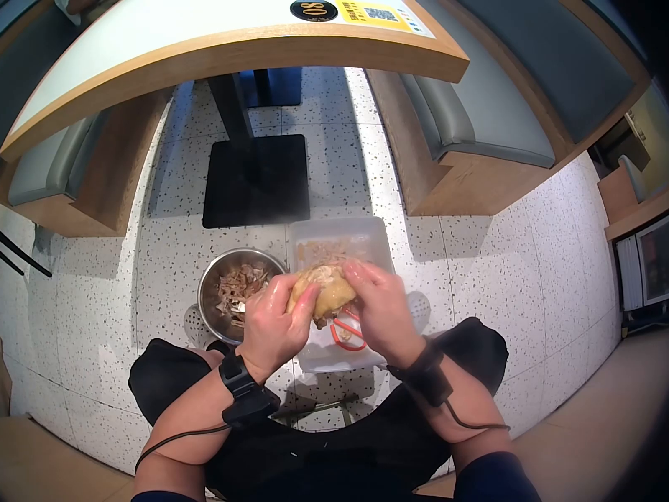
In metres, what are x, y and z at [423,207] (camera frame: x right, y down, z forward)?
(0.316, -0.151, 0.866)

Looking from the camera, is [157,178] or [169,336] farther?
[157,178]

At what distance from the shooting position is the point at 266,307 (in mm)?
262

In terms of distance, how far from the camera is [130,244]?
779 millimetres

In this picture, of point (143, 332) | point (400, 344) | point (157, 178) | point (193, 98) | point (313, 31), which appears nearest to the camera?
point (313, 31)

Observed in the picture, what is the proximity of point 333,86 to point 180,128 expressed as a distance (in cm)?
75.3

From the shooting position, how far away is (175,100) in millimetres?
956

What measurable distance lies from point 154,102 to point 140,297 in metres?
0.89

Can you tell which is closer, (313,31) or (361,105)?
(313,31)

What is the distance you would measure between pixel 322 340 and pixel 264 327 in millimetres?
308

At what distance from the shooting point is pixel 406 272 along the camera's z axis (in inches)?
34.62

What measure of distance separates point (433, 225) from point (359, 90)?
2.362 feet

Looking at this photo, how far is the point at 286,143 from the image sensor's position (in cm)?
94.6

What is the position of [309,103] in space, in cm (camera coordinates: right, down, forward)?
(-9.5, -66.0, 101.3)

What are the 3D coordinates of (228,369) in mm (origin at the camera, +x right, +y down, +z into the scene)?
(-124, 144, 266)

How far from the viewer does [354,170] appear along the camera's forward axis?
0.95 m

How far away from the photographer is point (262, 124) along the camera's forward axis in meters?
0.96

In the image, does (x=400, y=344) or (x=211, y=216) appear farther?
(x=211, y=216)

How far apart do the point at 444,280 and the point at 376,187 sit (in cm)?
42.8

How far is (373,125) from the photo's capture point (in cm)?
101.4

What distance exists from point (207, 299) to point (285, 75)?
1.10 meters

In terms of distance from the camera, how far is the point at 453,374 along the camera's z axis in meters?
0.28

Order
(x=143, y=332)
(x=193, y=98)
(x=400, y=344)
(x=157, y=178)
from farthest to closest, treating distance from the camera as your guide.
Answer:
(x=193, y=98)
(x=157, y=178)
(x=143, y=332)
(x=400, y=344)
